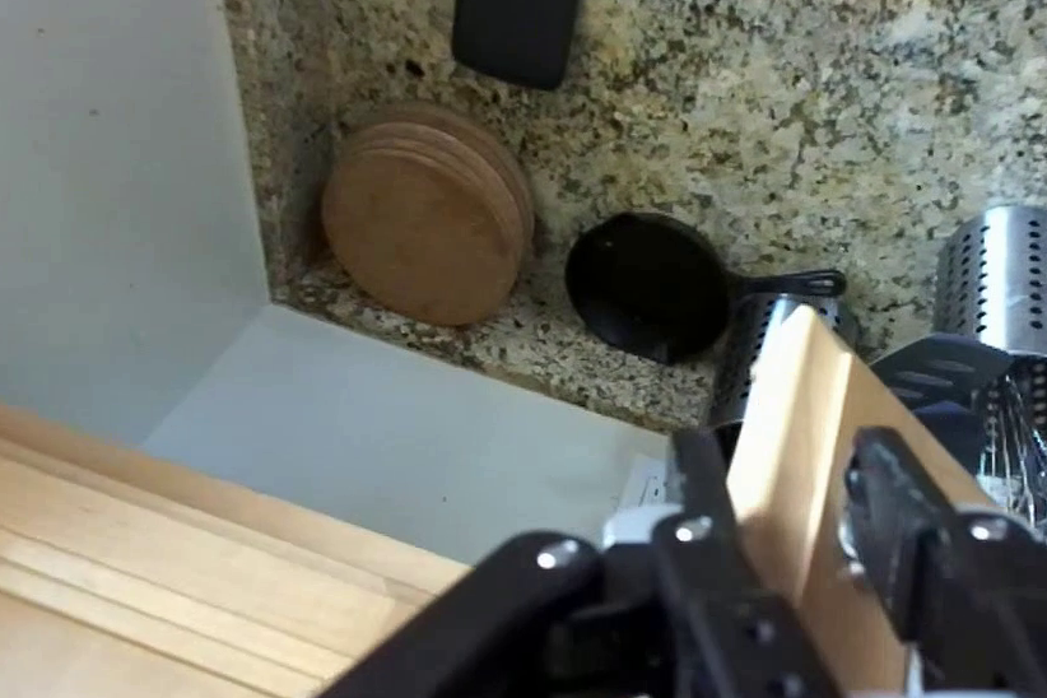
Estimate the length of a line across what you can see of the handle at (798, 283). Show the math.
True size ~ 9.1 cm
Endpoints: (740, 283), (846, 283)
Apparent size = 846 - 740 = 106 px
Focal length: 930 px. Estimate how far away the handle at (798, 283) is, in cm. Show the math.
Depth = focal length * true size / apparent size = 930 * 9.1 / 106 = 79.8 cm
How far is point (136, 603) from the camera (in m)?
0.335
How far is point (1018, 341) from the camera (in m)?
0.613
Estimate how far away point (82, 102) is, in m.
0.568
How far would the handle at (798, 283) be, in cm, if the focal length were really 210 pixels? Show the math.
Depth = focal length * true size / apparent size = 210 * 9.1 / 106 = 18.0 cm
